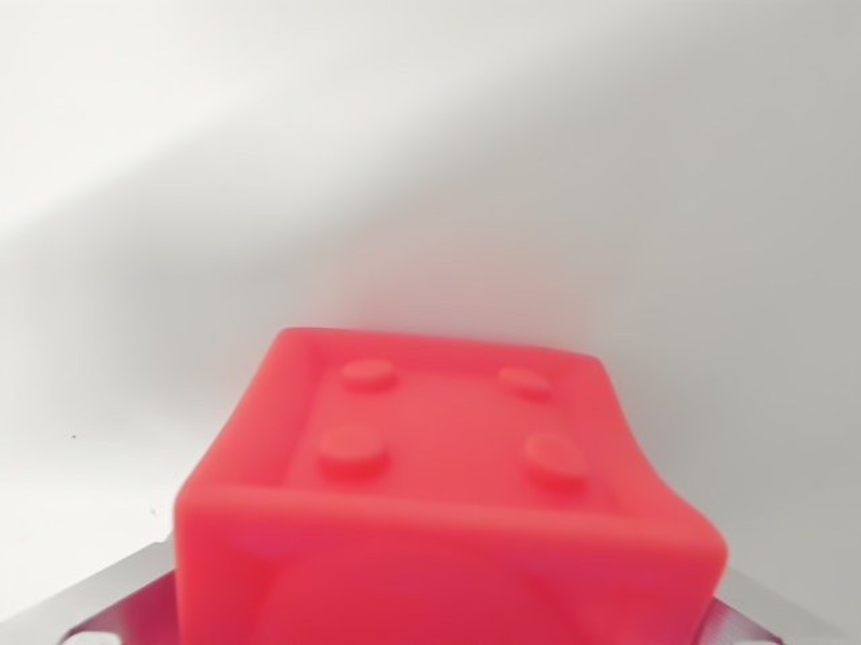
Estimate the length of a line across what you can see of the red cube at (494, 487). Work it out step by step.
Actual size ≈ 5.3 cm
Opposite edges: (183, 487), (666, 487)
Size in pixels = 666 − 183 = 483 px
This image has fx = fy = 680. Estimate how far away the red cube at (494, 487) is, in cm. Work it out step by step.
Distance = focal length × actual size ÷ size in pixels = 680 × 5.3 ÷ 483 = 7.5 cm
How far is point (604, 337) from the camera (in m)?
0.117
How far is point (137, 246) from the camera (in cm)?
11.2
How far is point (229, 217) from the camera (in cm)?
11.1
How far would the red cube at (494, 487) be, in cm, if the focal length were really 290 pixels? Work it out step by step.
Distance = focal length × actual size ÷ size in pixels = 290 × 5.3 ÷ 483 = 3.2 cm
